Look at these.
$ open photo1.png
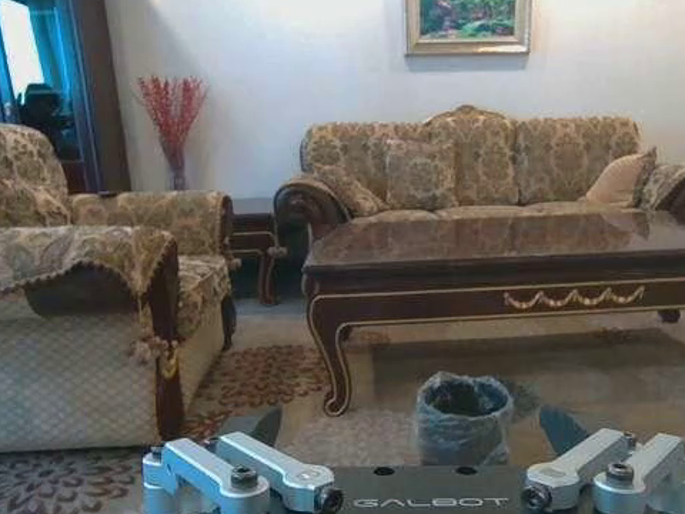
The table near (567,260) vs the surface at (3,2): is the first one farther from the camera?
No

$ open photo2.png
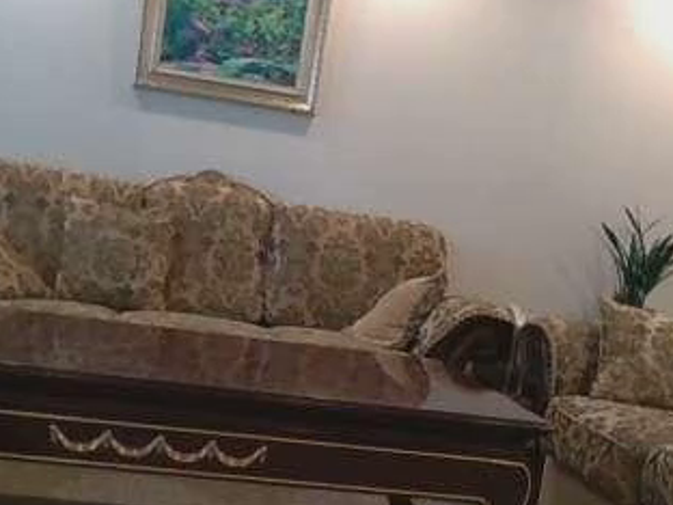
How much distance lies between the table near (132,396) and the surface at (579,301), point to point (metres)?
About 2.85 m, straight-line.

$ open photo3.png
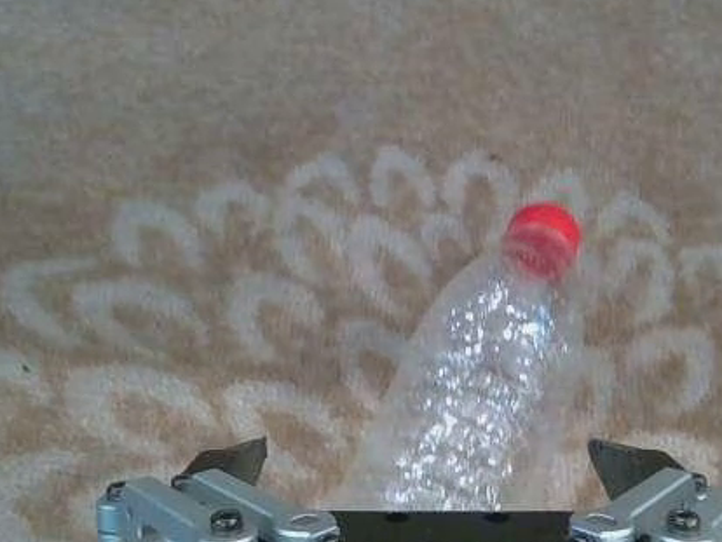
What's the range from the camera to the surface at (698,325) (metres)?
It's roughly 0.31 m from the lens.

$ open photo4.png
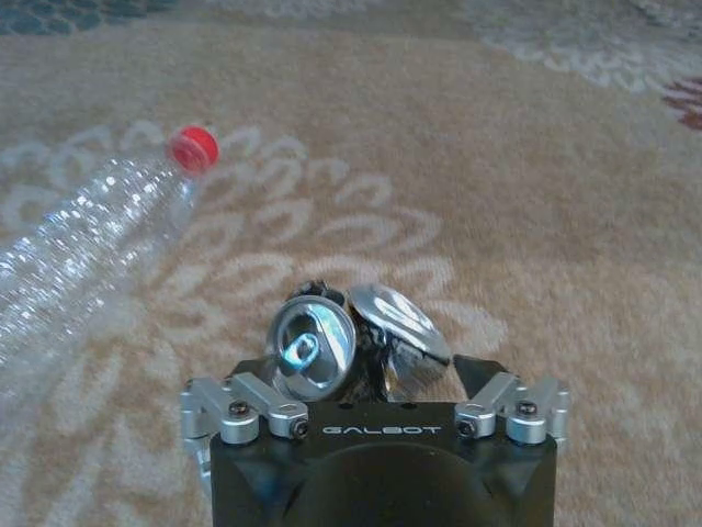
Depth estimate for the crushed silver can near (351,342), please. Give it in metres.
Estimated at 0.20 m.

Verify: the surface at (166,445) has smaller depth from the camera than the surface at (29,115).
Yes

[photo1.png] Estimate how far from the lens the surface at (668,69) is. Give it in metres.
Roughly 3.56 m from the viewpoint.

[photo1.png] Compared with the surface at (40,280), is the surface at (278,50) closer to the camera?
No

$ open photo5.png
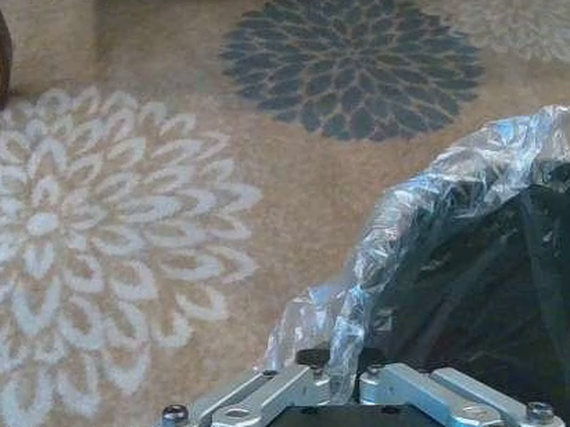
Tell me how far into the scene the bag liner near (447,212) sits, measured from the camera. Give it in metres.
0.21 m, roughly.

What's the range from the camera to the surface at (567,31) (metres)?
The camera is 0.86 m from the surface at (567,31).

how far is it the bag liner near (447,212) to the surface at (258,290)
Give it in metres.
I get 0.35 m.

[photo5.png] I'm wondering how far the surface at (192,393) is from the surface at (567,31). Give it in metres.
Around 0.80 m, point to point.

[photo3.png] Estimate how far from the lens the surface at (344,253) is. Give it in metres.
0.33 m, roughly.

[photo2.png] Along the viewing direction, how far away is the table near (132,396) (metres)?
It's roughly 1.71 m from the lens.

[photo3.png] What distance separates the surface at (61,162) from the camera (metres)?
Depth: 0.36 m.

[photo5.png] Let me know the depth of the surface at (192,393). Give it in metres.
That's 0.47 m.

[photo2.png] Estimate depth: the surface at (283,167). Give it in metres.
3.84 m from the camera.

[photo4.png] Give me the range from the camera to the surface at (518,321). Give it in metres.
Roughly 0.27 m from the viewpoint.

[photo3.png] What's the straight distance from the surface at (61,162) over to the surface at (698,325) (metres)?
roughly 0.32 m

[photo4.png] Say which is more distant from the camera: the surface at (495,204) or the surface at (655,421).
That's the surface at (495,204).

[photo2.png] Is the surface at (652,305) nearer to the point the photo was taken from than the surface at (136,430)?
No

